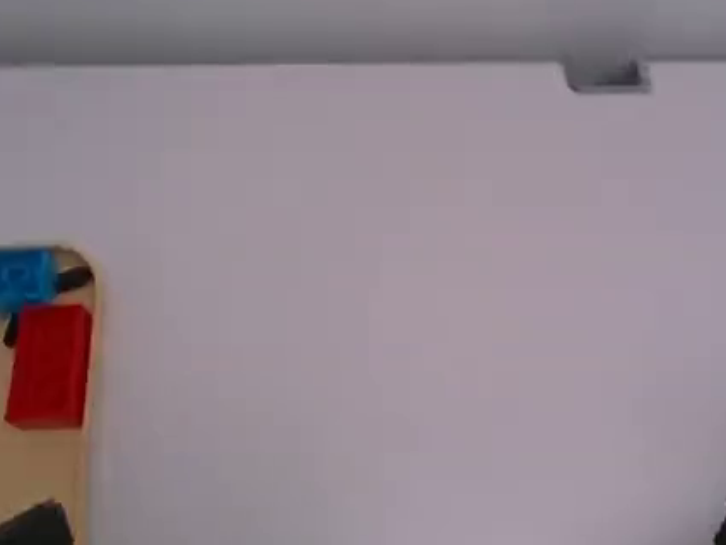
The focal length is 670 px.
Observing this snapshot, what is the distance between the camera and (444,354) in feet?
1.29

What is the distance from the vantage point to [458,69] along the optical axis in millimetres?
503

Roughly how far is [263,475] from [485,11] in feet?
1.19

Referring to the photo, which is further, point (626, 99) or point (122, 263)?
point (626, 99)

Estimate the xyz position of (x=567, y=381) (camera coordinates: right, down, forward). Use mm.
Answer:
(122, 65, 389)

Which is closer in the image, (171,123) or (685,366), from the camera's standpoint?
(685,366)

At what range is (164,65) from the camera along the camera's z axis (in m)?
0.52

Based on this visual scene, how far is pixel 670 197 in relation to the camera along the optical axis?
455mm

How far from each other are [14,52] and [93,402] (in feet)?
0.93

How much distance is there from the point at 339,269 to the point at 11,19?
29.1cm

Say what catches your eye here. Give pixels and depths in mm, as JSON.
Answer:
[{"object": "red brick", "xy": [50, 368], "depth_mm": 360}, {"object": "blue brick", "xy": [19, 275], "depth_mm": 381}]

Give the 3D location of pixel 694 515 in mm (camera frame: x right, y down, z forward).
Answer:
(184, 135, 355)

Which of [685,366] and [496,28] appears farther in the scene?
[496,28]

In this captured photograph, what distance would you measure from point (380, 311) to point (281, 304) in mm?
60

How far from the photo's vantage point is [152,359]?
38.6 cm

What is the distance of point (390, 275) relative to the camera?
0.42 m

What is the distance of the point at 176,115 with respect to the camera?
46.9cm

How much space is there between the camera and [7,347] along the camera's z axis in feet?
1.25
